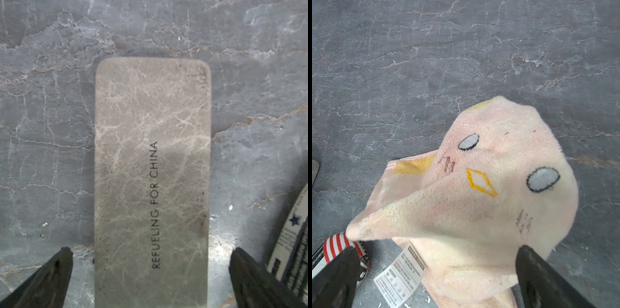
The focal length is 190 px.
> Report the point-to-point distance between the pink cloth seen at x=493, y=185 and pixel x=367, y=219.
The vector from the pink cloth seen at x=493, y=185 to pixel x=367, y=219 has a length of 0.096 m.
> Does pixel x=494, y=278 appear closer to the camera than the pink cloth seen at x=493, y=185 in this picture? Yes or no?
No
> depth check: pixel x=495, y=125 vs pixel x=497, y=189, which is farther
In terms of distance to the camera, between pixel x=495, y=125 and pixel x=497, y=189 the larger belongs to pixel x=495, y=125.
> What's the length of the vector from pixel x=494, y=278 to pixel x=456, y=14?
The actual distance between pixel x=494, y=278 and pixel x=456, y=14 is close to 0.324 m.
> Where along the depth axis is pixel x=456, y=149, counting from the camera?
The camera is separated from pixel x=456, y=149 by 0.156 m.
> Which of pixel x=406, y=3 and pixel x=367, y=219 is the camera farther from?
From the camera's viewpoint, the farther of pixel x=406, y=3 and pixel x=367, y=219 is pixel x=406, y=3.
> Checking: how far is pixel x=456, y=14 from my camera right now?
Pixel x=456, y=14 is at a depth of 0.284 m.
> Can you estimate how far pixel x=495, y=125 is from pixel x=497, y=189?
A string stretched from pixel x=497, y=189 to pixel x=495, y=125 would measure 0.049 m.
